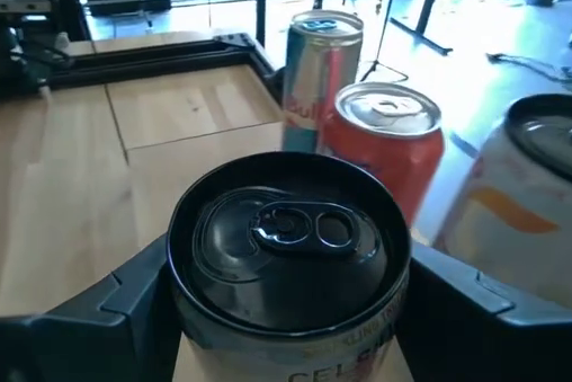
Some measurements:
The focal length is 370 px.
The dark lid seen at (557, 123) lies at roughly 12 cm from the camera.
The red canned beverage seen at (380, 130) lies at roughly 17 cm from the camera.
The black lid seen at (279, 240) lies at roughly 8 cm from the camera.
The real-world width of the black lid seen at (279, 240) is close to 5 cm.
